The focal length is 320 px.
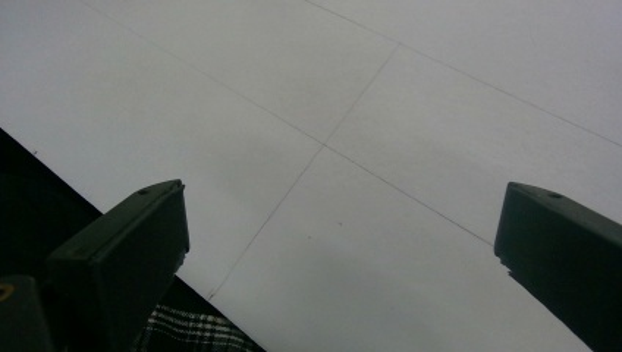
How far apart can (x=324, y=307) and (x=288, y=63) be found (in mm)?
157

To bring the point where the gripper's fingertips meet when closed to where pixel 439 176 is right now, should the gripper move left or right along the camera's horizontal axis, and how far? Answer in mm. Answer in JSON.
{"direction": "right", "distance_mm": 66}

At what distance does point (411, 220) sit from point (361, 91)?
0.09 meters

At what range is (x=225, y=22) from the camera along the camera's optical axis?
0.24m

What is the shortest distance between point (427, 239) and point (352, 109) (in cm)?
9.1

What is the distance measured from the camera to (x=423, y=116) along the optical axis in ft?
0.65

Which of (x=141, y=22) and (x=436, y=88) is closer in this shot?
(x=436, y=88)

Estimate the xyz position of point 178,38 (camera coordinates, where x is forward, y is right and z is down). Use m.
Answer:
(0.235, -0.098, -0.101)

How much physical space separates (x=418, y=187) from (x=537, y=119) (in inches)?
3.43

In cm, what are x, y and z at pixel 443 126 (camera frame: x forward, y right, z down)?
(19.6, 8.2, -3.0)

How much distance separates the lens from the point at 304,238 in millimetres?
179

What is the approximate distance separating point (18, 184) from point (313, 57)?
207mm

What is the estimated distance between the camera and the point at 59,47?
23.9cm

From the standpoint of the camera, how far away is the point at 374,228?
0.18 meters

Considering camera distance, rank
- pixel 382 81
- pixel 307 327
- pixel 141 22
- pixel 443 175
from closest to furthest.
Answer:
pixel 307 327
pixel 443 175
pixel 382 81
pixel 141 22

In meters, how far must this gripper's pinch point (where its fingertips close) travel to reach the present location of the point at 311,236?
0.07

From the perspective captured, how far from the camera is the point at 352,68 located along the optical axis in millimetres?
215

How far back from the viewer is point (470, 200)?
18.0cm

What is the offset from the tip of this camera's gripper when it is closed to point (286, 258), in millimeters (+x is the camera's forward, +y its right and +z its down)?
(64, -22, 39)

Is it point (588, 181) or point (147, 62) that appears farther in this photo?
point (147, 62)

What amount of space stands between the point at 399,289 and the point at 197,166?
13.8 centimetres

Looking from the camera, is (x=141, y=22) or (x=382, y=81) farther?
(x=141, y=22)

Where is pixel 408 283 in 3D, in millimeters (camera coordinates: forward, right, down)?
(167, 52, 57)

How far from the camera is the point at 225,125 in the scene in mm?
207

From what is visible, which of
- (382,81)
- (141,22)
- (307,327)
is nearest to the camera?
(307,327)

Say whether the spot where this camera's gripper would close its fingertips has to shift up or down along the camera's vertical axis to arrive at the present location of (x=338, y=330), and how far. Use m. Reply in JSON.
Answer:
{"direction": "down", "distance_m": 0.073}

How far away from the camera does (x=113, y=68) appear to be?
0.23 meters
